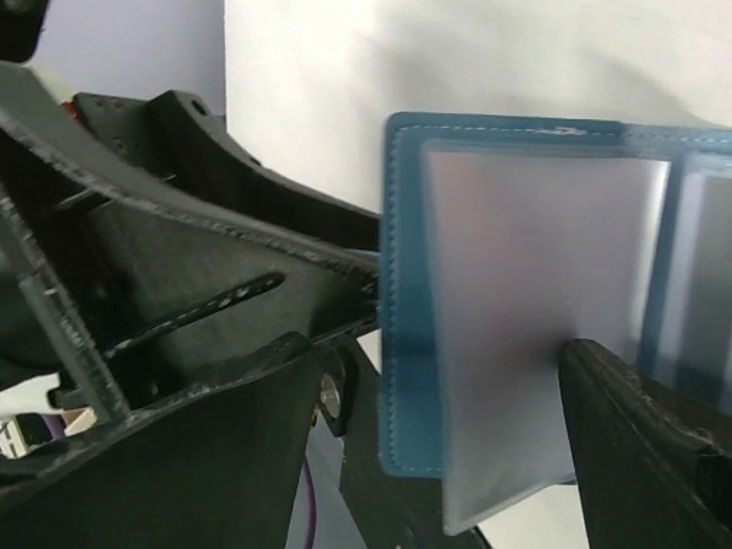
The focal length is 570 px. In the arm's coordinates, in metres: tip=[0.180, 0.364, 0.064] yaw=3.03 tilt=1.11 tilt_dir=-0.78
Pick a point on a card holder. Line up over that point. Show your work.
Card holder: pixel (407, 297)
Going straight down, the gripper lands at: (437, 348)
Error right in the image ≈ 0.002 m
Error up in the image ≈ 0.016 m
Image right, in the arm's axes = (cos(yaw), sin(yaw)) = (cos(3.03), sin(3.03)) = (-0.994, 0.111)
Image up, in the arm's axes = (-sin(yaw), cos(yaw)) = (-0.111, -0.994)
Move = error right × image right + error up × image up = 0.002 × (-0.994, 0.111) + 0.016 × (-0.111, -0.994) = (-0.004, -0.016) m
Target = tip + move = (0.180, 0.364) + (-0.004, -0.016) = (0.176, 0.348) m
Distance to move = √((-0.004)² + (-0.016)²) = 0.016 m
Already lined up (within 0.02 m)? 0.016 < 0.02, so yes
